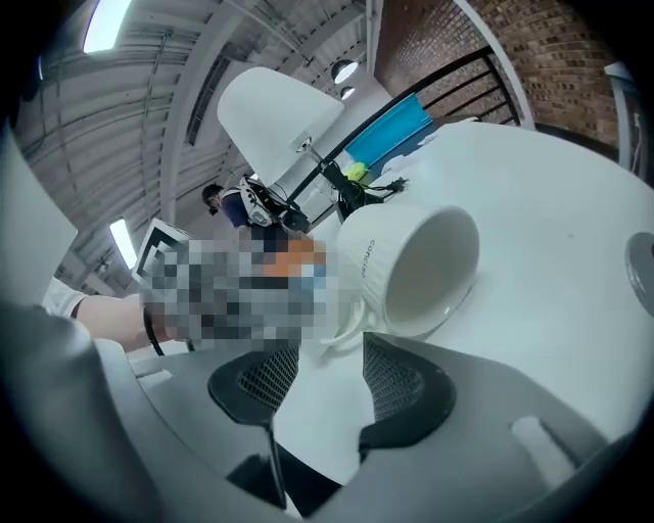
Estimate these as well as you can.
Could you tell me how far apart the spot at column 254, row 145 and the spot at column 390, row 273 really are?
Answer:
about 27.2 cm
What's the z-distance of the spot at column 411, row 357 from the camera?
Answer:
about 6.2 cm
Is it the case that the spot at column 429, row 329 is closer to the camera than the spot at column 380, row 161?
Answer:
yes
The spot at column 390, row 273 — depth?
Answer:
about 7.2 cm
